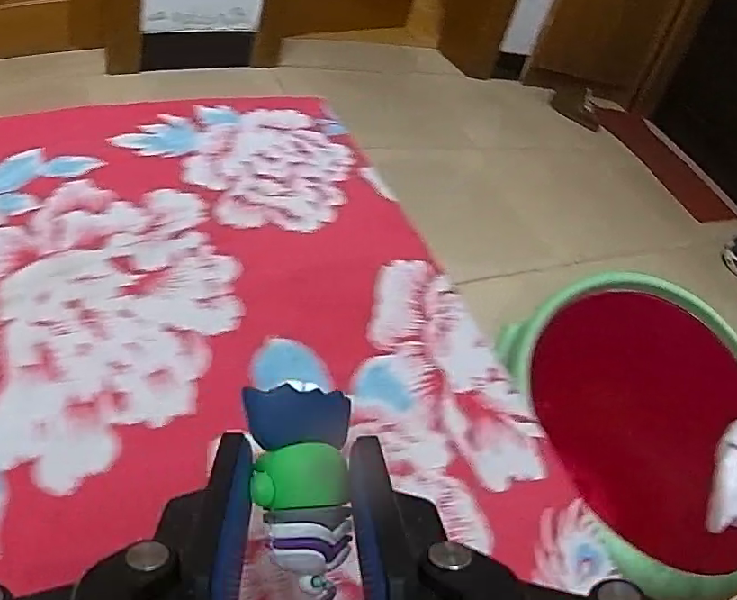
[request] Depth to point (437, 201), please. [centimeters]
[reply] Roughly 136.3 centimeters from the viewpoint.
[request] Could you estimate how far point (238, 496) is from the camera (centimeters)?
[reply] I'd say 9.9 centimeters.
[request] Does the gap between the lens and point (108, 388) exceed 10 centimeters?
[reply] yes
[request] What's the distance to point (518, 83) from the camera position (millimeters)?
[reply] Maybe 2153 millimeters.
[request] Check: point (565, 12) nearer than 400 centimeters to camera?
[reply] yes
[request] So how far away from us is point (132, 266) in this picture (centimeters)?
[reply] Roughly 25.2 centimeters from the viewpoint.
